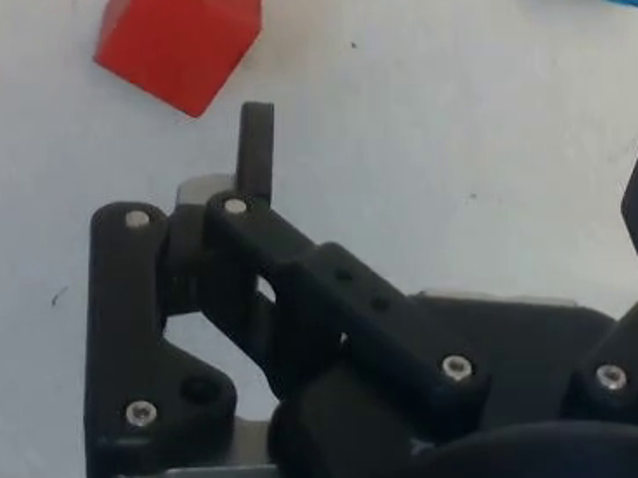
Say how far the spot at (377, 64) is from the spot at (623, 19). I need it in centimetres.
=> 11.0 cm
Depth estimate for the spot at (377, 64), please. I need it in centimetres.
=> 48.2 cm
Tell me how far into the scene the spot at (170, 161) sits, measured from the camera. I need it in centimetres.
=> 51.0 cm
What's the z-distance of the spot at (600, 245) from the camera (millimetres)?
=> 549 mm
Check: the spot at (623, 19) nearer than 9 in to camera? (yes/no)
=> no
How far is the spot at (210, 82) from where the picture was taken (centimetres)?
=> 43.0 cm
